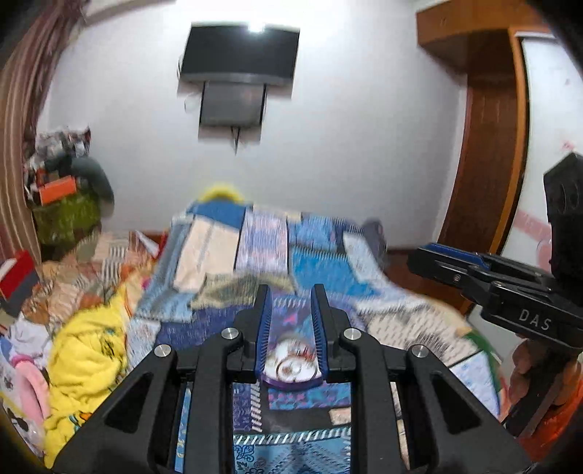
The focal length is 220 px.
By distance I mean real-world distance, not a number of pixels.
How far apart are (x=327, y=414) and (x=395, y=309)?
0.309 m

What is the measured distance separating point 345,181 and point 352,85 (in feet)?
2.444

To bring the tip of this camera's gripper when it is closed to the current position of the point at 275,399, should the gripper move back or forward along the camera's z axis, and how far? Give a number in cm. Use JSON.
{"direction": "forward", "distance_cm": 12.7}

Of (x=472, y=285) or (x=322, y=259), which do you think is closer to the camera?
(x=472, y=285)

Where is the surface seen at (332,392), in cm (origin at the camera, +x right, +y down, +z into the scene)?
(6.3, 24.6, 28.2)

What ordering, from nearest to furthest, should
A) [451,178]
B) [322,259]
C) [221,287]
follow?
[221,287], [322,259], [451,178]

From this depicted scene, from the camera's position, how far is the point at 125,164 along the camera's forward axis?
47.49 inches

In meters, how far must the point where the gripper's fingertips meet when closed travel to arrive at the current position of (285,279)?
0.461

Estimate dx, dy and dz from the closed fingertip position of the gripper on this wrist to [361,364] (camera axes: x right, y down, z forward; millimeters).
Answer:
(23, 8, -69)

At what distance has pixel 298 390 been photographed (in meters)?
0.278

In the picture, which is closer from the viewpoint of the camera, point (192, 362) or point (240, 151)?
point (192, 362)

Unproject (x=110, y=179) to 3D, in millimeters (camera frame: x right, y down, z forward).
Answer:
(-1341, -411, 1205)

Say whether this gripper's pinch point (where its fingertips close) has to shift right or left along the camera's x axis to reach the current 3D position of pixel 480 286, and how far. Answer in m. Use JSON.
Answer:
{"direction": "right", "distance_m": 0.099}

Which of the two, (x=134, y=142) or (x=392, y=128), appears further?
(x=392, y=128)

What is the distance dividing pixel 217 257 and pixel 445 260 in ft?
2.061

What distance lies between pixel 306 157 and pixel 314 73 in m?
0.625

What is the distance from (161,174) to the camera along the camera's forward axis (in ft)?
4.317

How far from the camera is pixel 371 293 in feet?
2.044

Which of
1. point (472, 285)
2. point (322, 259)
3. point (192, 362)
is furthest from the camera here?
point (322, 259)

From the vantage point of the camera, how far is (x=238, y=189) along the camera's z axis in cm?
149.5

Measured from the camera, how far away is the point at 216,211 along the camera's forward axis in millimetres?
795

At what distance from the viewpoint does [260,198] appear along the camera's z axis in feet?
5.111

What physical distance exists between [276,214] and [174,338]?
2.134ft

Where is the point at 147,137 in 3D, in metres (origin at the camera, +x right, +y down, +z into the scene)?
(-0.986, -0.663, 1.179)

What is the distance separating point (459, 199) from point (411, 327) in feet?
6.375

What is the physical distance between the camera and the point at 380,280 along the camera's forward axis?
717 mm

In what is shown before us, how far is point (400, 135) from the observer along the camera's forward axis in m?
1.553
